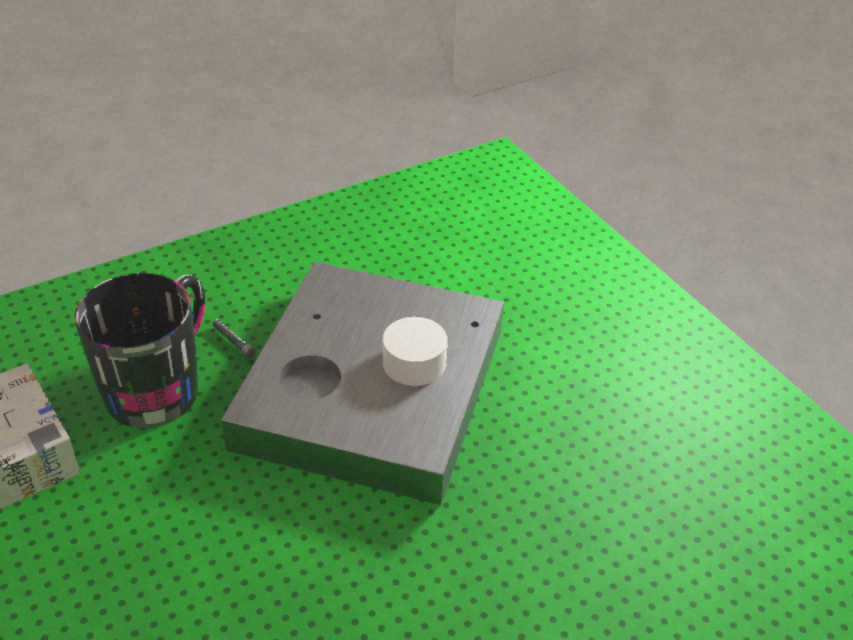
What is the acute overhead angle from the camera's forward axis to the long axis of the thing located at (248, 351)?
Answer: 45°
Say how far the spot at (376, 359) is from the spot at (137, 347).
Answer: 19 cm
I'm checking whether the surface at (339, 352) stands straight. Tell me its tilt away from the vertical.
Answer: 90°
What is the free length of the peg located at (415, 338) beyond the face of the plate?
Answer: 3 cm
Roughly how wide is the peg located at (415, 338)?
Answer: 5 cm
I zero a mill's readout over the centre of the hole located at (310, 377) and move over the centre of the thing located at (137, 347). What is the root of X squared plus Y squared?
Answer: 13 cm
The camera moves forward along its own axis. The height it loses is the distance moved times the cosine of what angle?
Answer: 47°
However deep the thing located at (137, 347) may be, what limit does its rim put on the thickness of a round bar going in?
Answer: 8 cm
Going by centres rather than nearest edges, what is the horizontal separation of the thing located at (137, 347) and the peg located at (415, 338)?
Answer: 22 cm
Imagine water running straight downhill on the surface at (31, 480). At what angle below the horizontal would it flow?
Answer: 90°
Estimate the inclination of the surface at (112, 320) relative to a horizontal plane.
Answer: 87°
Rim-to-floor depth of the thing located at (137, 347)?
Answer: 9 cm
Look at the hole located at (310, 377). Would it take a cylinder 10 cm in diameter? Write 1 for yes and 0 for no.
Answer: 0
